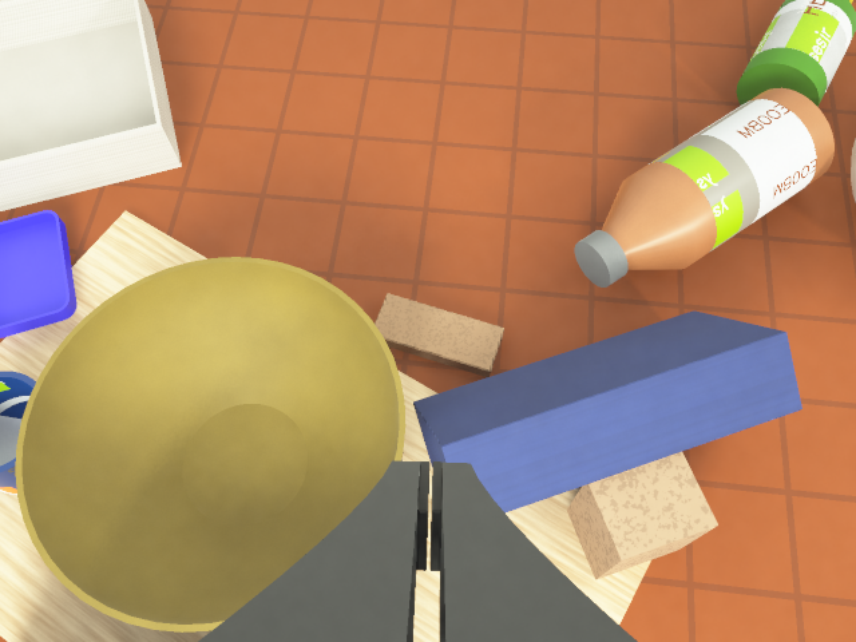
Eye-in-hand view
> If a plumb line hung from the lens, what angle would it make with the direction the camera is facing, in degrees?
26 degrees
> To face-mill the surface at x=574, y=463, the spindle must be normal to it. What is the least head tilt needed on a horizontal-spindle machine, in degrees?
55 degrees
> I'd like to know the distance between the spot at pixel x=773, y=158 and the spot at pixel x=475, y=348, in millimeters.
197 mm
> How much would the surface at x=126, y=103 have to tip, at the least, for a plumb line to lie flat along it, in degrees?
90 degrees
